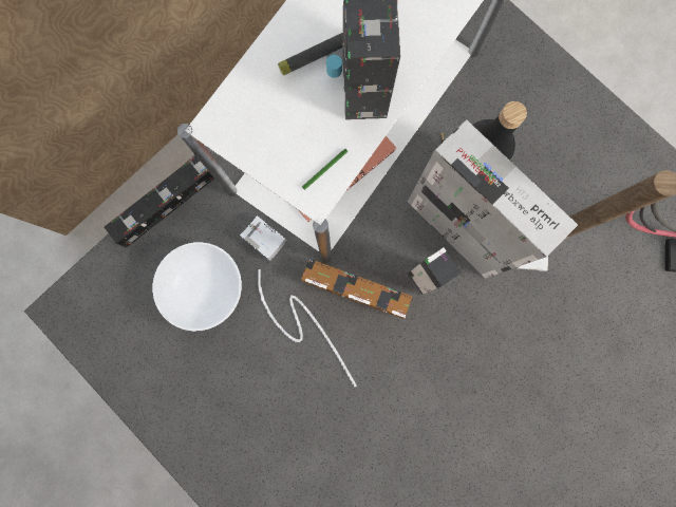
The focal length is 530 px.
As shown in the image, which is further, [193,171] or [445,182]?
[193,171]

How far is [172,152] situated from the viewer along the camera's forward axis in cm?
161.7

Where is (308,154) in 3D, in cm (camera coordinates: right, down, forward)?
(-3.6, -12.4, 66.8)

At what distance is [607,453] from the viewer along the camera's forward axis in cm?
90.4

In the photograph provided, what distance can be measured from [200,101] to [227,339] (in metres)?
0.908

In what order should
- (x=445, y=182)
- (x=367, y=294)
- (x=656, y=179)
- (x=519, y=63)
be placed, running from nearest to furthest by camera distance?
(x=656, y=179), (x=445, y=182), (x=367, y=294), (x=519, y=63)

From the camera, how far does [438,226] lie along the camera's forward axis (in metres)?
0.928

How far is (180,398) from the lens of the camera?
0.918 meters

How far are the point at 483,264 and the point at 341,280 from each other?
0.238 m

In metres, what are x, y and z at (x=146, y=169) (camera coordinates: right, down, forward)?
(-0.578, -0.253, 1.610)

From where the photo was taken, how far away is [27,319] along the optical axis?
1.548 metres

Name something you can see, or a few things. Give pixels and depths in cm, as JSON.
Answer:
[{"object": "box", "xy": [263, 238], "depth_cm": 92.7}, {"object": "bowl", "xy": [196, 286], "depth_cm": 94.1}, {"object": "cap", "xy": [334, 66], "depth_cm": 66.1}]

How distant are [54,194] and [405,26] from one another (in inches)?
42.62

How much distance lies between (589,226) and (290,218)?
486 mm

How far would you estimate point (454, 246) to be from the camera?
945 mm

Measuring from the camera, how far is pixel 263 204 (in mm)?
961

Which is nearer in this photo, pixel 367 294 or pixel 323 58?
pixel 323 58

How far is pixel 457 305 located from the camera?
93.9 cm
